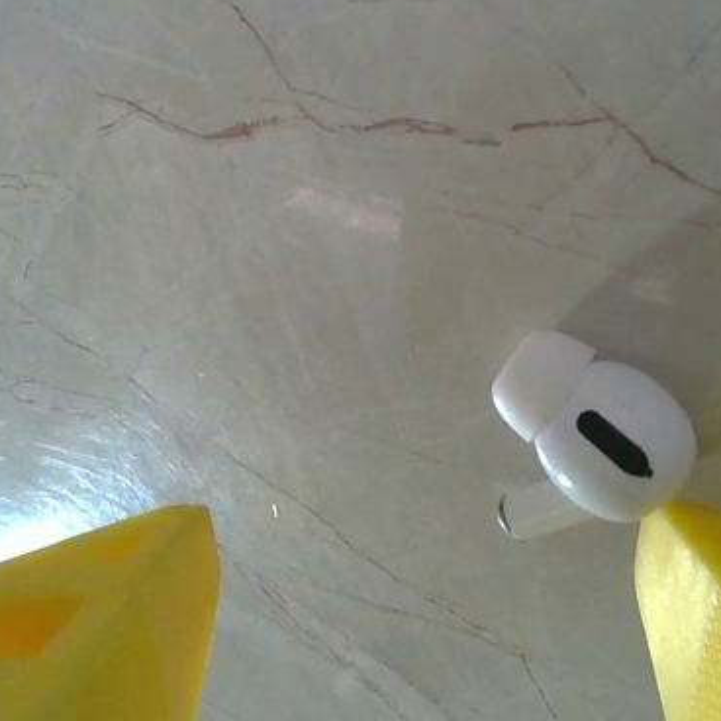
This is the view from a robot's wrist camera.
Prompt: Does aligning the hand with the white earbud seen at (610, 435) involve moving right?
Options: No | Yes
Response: Yes

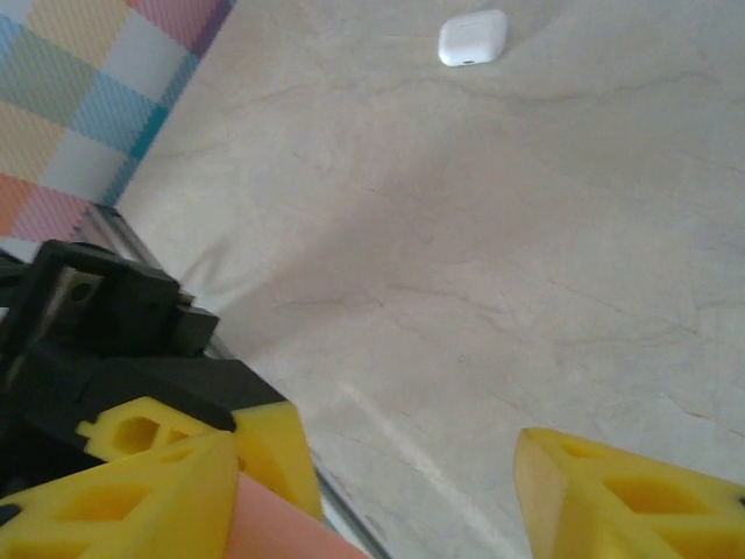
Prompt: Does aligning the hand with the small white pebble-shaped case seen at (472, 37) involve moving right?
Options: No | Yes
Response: Yes

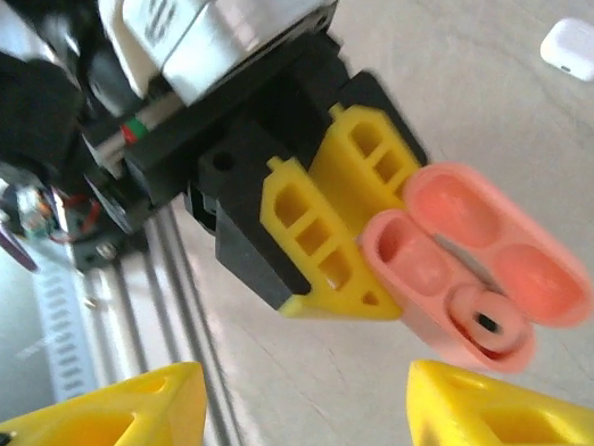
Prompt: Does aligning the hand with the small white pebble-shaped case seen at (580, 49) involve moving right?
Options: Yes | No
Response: Yes

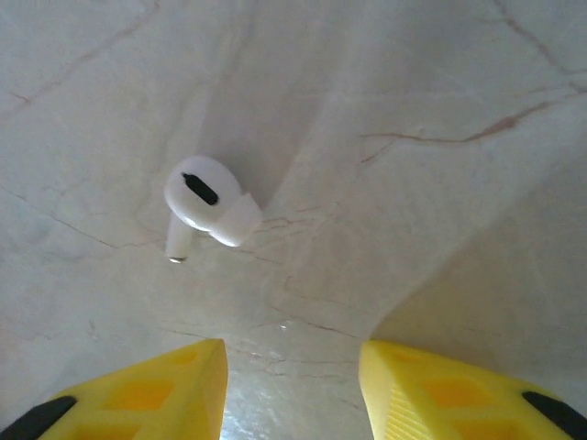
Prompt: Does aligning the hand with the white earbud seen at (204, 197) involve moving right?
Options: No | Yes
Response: No

